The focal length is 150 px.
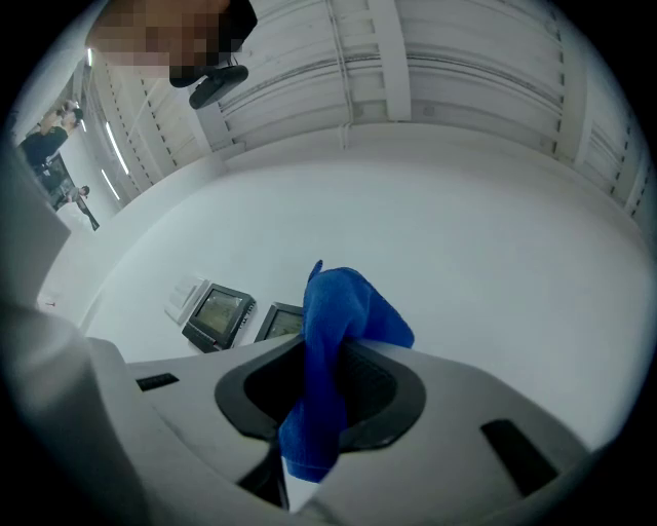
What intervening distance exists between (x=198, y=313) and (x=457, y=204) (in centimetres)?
48.9

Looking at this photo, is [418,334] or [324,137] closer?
[418,334]

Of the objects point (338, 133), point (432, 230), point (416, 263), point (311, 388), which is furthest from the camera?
point (338, 133)

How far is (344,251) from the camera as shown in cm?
22.3

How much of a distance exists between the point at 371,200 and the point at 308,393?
0.337 m

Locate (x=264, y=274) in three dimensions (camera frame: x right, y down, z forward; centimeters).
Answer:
(-9.6, 2.4, 22.4)

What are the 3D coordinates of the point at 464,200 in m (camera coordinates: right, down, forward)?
(0.292, -0.125, 0.256)

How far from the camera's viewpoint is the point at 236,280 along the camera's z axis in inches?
8.92

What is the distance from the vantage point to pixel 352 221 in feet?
0.903

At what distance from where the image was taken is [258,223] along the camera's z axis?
1.176 feet

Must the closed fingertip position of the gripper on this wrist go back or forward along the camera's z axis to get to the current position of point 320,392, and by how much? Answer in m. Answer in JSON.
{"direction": "back", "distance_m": 0.021}

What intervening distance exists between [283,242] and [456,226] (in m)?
0.298

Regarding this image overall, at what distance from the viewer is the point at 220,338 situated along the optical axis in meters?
0.147

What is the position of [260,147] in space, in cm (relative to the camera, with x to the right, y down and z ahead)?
(-59.6, -98.9, 113.3)

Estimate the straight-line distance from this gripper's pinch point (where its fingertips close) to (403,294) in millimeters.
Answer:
101

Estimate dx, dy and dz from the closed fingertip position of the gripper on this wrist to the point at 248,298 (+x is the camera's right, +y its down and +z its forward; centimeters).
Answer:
(-9.1, -0.4, 7.2)

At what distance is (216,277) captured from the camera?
0.245 m

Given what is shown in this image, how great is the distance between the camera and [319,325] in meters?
0.099

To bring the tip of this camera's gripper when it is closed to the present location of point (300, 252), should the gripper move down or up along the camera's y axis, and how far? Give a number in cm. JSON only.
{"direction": "up", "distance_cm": 6.4}

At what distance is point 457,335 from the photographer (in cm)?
10.9

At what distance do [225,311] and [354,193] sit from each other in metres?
0.353

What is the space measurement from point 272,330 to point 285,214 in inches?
11.11

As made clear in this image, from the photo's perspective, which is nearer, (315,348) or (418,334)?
(315,348)

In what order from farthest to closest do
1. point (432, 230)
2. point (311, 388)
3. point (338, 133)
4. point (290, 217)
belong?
point (338, 133), point (290, 217), point (432, 230), point (311, 388)

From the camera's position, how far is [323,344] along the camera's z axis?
3.71 inches

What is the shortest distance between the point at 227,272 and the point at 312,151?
3.261 feet

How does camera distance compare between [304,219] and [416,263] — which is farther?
[304,219]
